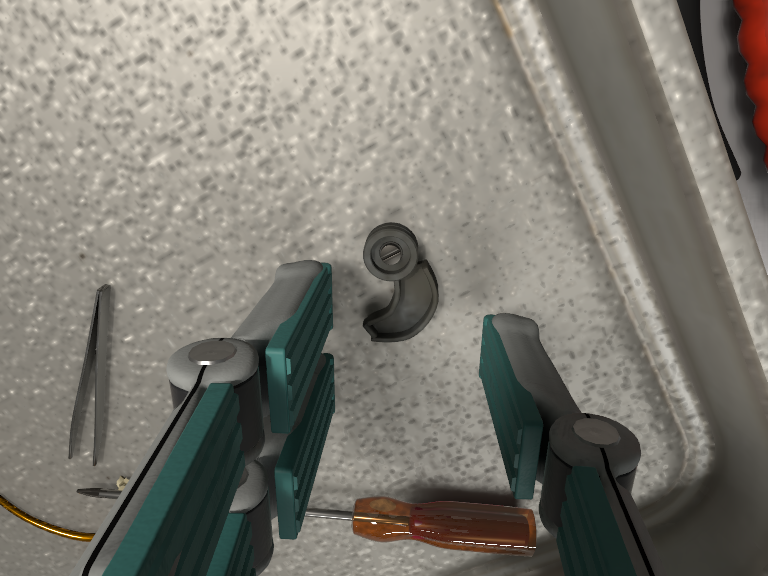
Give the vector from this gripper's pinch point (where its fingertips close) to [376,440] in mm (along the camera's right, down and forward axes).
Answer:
(-8, 29, 50)

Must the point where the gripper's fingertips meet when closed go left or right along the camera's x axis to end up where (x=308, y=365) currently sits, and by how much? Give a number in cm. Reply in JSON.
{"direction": "left", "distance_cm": 2.1}

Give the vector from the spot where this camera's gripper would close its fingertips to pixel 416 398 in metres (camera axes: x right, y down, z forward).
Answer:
(0.005, 0.014, 0.043)

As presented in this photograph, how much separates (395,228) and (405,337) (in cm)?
3.3

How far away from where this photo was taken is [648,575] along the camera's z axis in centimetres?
6.9

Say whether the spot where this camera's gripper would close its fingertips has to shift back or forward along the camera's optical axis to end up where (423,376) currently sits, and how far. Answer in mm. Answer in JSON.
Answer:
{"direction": "forward", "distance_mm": 40}

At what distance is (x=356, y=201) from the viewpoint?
15.2 centimetres

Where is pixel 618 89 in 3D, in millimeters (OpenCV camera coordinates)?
(52, -44, 121)

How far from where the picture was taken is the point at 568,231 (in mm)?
151

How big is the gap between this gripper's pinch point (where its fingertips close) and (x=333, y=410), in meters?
0.031

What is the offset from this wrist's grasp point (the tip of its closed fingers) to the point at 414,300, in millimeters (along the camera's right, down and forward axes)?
(4, -17, 28)

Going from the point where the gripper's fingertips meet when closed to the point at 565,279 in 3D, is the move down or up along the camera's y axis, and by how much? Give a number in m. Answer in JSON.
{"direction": "up", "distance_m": 0.023}

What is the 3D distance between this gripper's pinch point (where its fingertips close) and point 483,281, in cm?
4.2

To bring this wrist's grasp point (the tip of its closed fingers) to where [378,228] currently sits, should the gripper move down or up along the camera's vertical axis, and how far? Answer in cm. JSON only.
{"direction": "up", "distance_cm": 3.7}

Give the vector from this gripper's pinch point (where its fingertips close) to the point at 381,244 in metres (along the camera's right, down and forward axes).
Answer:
(-0.006, -0.033, 0.020)

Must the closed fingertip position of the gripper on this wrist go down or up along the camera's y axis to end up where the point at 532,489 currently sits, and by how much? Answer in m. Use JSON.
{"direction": "down", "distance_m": 0.017}

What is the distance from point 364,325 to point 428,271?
25 millimetres

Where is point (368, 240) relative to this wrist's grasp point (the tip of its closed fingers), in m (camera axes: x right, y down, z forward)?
(-0.009, -0.034, 0.017)

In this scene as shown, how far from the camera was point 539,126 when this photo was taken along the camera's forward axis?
14.1cm

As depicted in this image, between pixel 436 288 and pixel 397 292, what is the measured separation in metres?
0.011
